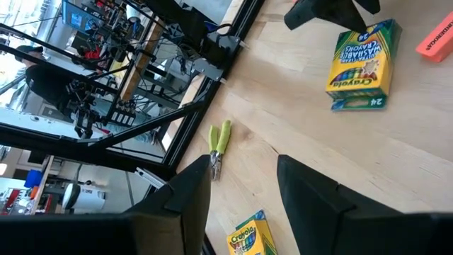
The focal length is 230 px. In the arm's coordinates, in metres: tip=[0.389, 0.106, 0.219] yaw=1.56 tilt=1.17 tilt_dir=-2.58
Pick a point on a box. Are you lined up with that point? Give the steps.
Box: at (357, 88)
Where the gripper would land, going straight down: (416, 215)
Offset right in the image ~ 0.000 m
Offset up in the image ~ 0.148 m
Image right, in the arm's axes = (cos(yaw), sin(yaw)) = (cos(1.56), sin(1.56)) = (0.011, 1.000)
Image up, in the arm's axes = (-sin(yaw), cos(yaw)) = (-1.000, 0.011)
Move = offset right * image right + offset up * image up = 0.000 * (0.011, 1.000) + 0.148 * (-1.000, 0.011) = (-0.148, 0.002) m
Target = tip + move = (0.389, 0.106) + (-0.148, 0.002) = (0.241, 0.108) m
Distance to move = sqrt((-0.148)**2 + 0.002**2) = 0.148 m
Lined up (within 0.02 m)? 0.148 >= 0.02, so no
